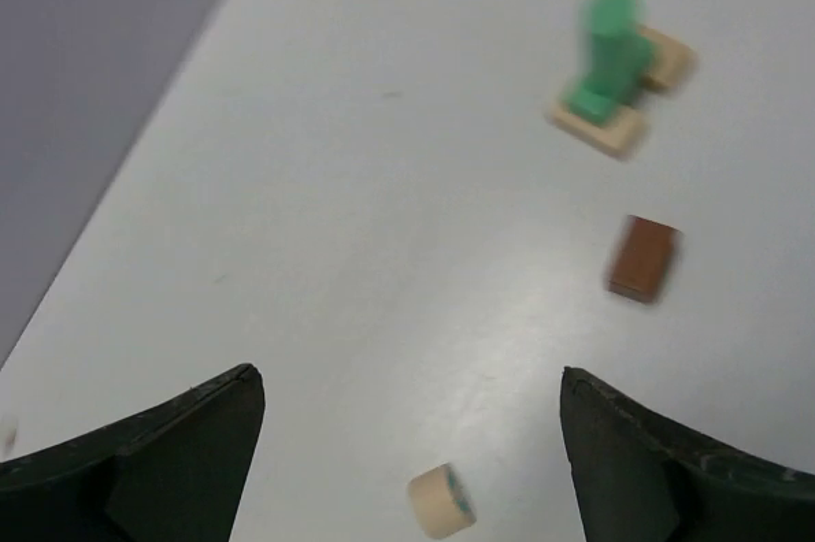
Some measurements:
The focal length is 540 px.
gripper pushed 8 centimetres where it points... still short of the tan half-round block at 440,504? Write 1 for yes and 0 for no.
0
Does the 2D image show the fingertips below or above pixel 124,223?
below
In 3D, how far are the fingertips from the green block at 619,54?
approx. 27.1 centimetres
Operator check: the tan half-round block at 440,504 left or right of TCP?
right
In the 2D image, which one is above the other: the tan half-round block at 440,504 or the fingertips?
the fingertips
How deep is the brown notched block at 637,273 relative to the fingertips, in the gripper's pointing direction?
approx. 14.6 centimetres
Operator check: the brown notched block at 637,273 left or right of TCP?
right
